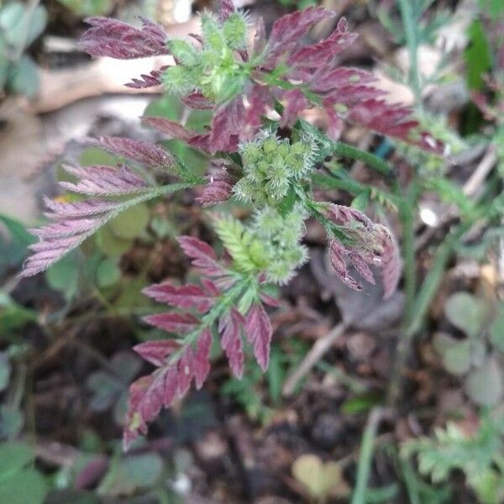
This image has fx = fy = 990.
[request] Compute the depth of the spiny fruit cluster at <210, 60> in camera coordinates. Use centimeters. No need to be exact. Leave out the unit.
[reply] 14
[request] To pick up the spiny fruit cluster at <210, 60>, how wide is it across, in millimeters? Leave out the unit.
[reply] 14
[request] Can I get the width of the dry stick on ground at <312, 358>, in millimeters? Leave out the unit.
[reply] 3
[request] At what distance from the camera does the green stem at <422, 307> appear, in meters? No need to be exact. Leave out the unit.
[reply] 0.23
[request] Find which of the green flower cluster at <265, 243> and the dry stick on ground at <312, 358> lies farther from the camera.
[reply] dry stick on ground
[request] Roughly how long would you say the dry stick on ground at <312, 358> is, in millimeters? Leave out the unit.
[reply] 23
